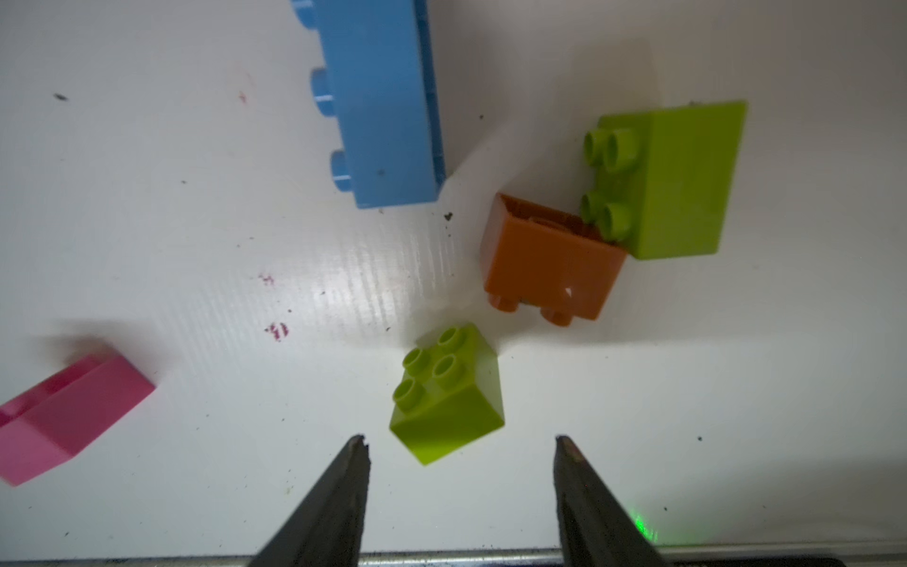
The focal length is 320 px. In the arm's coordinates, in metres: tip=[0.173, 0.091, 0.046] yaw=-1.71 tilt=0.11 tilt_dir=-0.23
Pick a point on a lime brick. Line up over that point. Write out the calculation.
Lime brick: at (448, 393)
Spot straight below the gripper: (460, 444)
Gap right in the image ≈ -0.004 m
Gap up in the image ≈ 0.018 m
Image right, in the arm's axes = (cos(yaw), sin(yaw)) = (cos(-1.71), sin(-1.71)) = (-0.139, -0.990)
Image up, in the arm's axes = (-sin(yaw), cos(yaw)) = (0.990, -0.139)
Move = gap right × image right + gap up × image up = -0.004 × (-0.139, -0.990) + 0.018 × (0.990, -0.139) = (0.018, 0.001) m
New position = tip + move = (0.173, 0.091) + (0.018, 0.001) = (0.191, 0.092) m
Distance to move = √(0.018² + 0.001²) = 0.018 m
Lined up before moving (within 0.02 m)? 0.018 < 0.02, so yes
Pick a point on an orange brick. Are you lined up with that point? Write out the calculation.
Orange brick: at (552, 261)
Spot straight below the gripper: (460, 444)
Gap right in the image ≈ 0.022 m
Gap up in the image ≈ 0.057 m
Image right, in the arm's axes = (cos(yaw), sin(yaw)) = (cos(-1.71), sin(-1.71)) = (-0.139, -0.990)
Image up, in the arm's axes = (-sin(yaw), cos(yaw)) = (0.990, -0.139)
Move = gap right × image right + gap up × image up = 0.022 × (-0.139, -0.990) + 0.057 × (0.990, -0.139) = (0.053, -0.030) m
New position = tip + move = (0.173, 0.091) + (0.053, -0.030) = (0.226, 0.061) m
Distance to move = √(0.053² + (-0.030)²) = 0.061 m
Lined up (within 0.02 m)? 0.061 ≥ 0.02, so no
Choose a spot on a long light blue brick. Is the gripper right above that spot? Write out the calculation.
Long light blue brick: at (387, 98)
Spot straight below the gripper: (460, 444)
Gap right in the image ≈ -0.017 m
Gap up in the image ≈ 0.091 m
Image right, in the arm's axes = (cos(yaw), sin(yaw)) = (cos(-1.71), sin(-1.71)) = (-0.139, -0.990)
Image up, in the arm's axes = (-sin(yaw), cos(yaw)) = (0.990, -0.139)
Move = gap right × image right + gap up × image up = -0.017 × (-0.139, -0.990) + 0.091 × (0.990, -0.139) = (0.092, 0.004) m
New position = tip + move = (0.173, 0.091) + (0.092, 0.004) = (0.265, 0.095) m
Distance to move = √(0.092² + 0.004²) = 0.092 m
Lined up (within 0.02 m)? 0.092 ≥ 0.02, so no
